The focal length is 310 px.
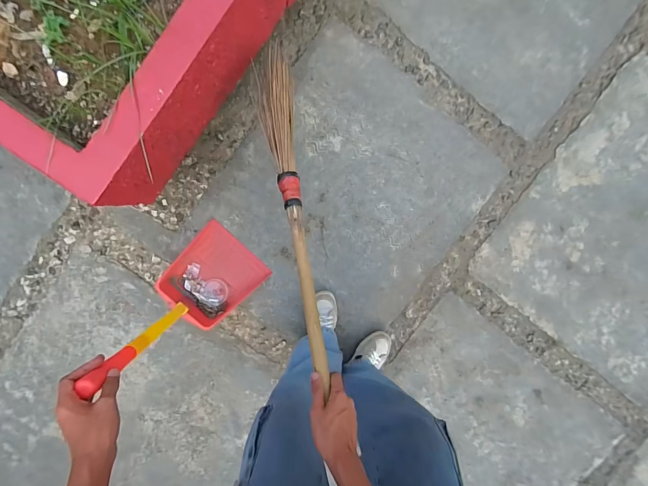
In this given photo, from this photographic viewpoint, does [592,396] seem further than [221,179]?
Yes

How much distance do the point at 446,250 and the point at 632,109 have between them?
84.1 cm

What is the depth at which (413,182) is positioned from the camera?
1127 mm

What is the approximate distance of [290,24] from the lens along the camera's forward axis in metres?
1.033

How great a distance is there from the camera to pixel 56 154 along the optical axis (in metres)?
0.632

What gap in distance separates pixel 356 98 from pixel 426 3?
1.248 ft

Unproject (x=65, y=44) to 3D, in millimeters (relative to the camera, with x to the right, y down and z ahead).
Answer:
(-566, -434, 686)

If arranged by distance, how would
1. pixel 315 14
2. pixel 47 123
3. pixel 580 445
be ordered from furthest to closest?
pixel 580 445, pixel 315 14, pixel 47 123

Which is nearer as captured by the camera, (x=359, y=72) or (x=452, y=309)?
(x=359, y=72)

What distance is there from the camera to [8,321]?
3.562 feet

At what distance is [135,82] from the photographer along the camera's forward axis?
2.076 feet

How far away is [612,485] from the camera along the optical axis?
1345mm

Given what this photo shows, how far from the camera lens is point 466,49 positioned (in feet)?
3.506

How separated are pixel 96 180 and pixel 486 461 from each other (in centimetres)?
161.6

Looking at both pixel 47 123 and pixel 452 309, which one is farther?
pixel 452 309

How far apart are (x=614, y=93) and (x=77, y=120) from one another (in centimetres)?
168.2

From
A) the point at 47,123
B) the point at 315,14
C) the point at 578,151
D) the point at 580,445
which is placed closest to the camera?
the point at 47,123

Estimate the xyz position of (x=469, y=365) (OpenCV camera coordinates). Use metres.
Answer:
(0.567, 0.478, 1.225)

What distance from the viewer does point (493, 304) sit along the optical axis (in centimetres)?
119.5

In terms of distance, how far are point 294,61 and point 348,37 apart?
0.194 m

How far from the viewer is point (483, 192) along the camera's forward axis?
1.147m

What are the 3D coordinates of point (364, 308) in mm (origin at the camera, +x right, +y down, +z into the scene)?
(152, 245, 1166)

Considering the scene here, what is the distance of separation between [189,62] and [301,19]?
58.2 cm
